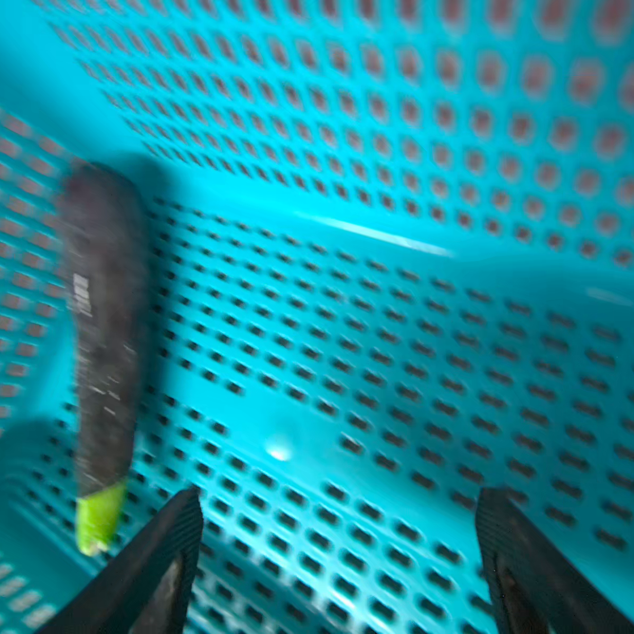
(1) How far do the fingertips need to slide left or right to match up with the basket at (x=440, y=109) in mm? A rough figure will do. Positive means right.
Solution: +30
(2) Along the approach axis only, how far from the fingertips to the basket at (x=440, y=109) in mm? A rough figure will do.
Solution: 58
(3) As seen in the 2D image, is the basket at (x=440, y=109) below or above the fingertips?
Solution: above
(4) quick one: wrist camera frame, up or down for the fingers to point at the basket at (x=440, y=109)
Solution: up
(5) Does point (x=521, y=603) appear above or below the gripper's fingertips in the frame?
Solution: below
